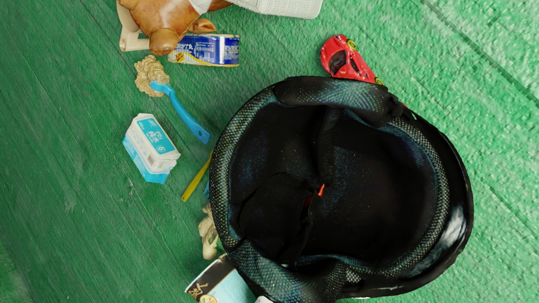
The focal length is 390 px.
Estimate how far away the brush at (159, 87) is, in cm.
74.3
